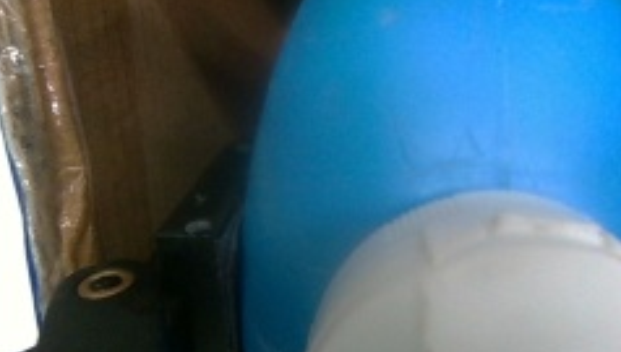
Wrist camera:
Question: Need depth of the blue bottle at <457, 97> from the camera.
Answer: Around 2.7 inches

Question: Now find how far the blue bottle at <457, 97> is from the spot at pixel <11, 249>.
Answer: Around 10.0 inches

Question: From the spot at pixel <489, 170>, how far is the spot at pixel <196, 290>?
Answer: Around 1.6 inches

